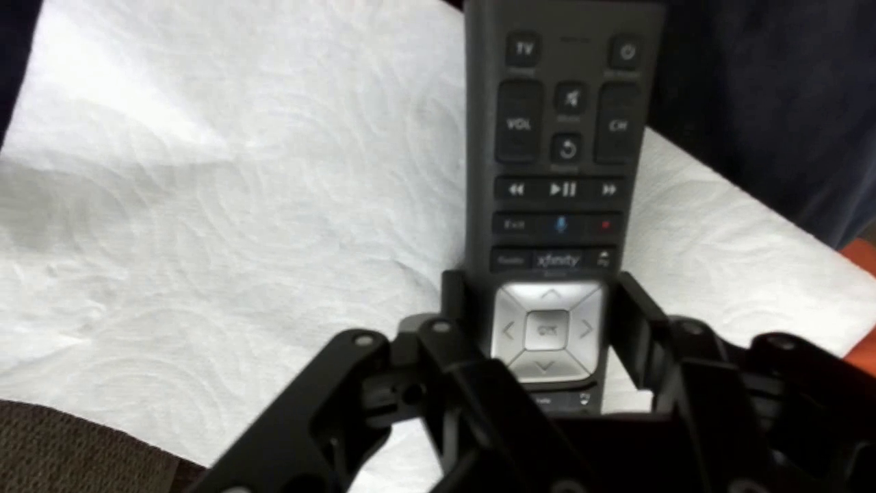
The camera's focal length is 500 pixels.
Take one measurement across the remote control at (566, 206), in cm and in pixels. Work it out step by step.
Real size ≈ 4.8 cm
Edges: (467, 206), (630, 206)
Apparent size = 630 - 467 = 163 px
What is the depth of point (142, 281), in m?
0.160
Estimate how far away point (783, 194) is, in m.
0.193
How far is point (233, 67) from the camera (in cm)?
14.5
